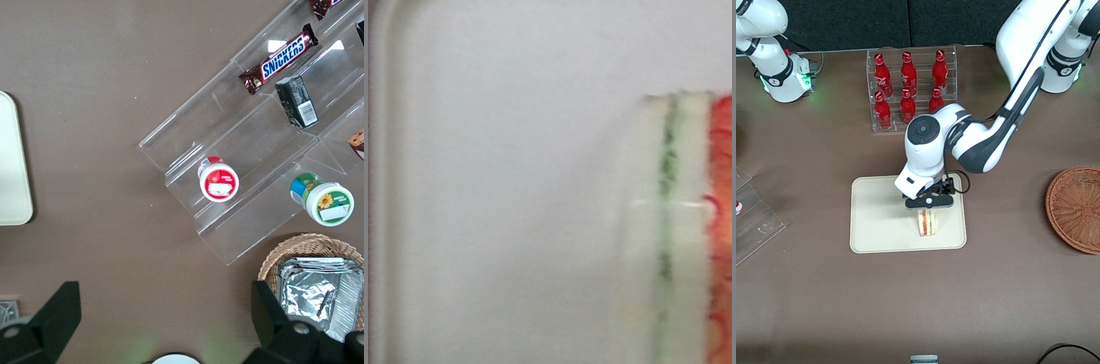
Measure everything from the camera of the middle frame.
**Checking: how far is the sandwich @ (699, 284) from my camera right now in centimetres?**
approx. 20.7 cm

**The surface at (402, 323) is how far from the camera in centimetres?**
approx. 30.3 cm

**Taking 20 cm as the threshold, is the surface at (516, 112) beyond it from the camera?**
yes

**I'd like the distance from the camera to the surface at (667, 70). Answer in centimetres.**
approx. 27.6 cm

